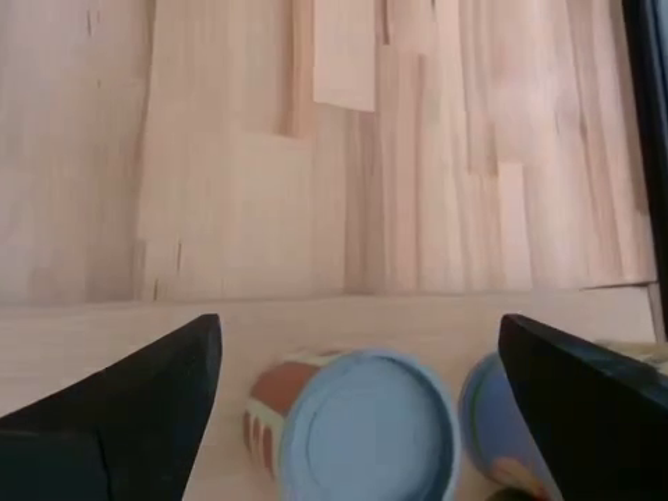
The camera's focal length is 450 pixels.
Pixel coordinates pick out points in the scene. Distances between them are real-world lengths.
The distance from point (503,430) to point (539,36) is 13 inches.
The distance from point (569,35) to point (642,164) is 5 inches.
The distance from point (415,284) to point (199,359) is 8 inches.
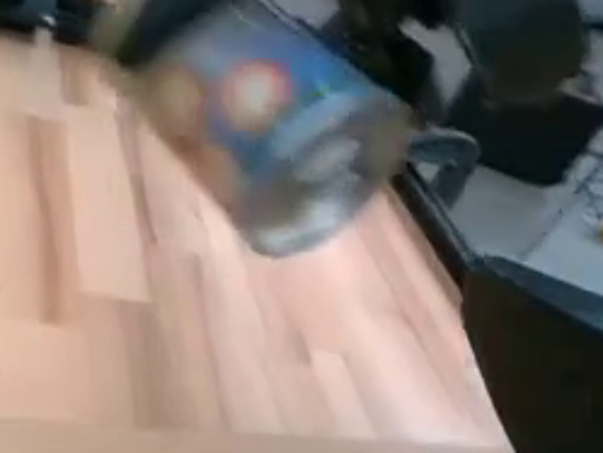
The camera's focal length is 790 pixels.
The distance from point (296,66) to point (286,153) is 1 inch.
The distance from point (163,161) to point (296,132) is 14 inches.
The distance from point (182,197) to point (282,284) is 4 inches.
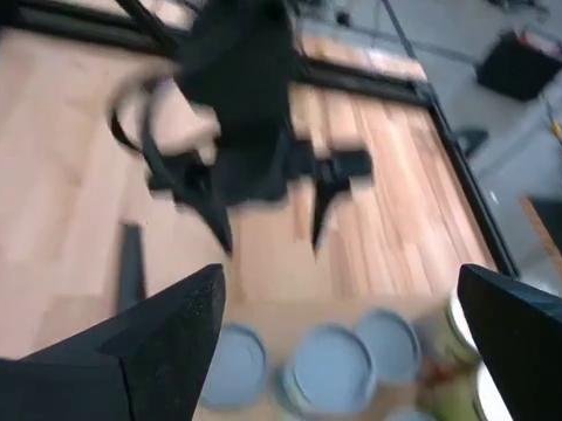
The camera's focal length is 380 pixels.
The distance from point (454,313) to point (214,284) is 11 inches.
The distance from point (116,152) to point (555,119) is 136 inches.
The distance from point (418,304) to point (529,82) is 127 inches.
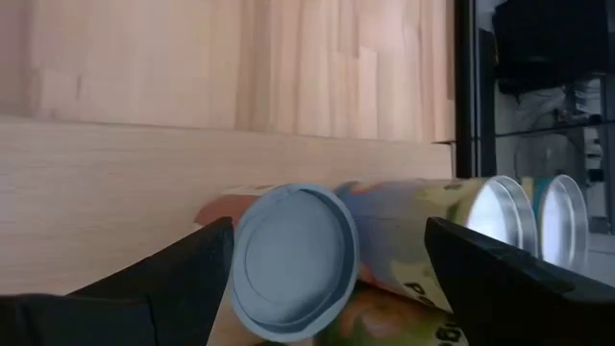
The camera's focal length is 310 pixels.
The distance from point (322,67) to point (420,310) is 8 inches.
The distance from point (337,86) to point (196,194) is 7 inches.
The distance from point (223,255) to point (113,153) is 4 inches.
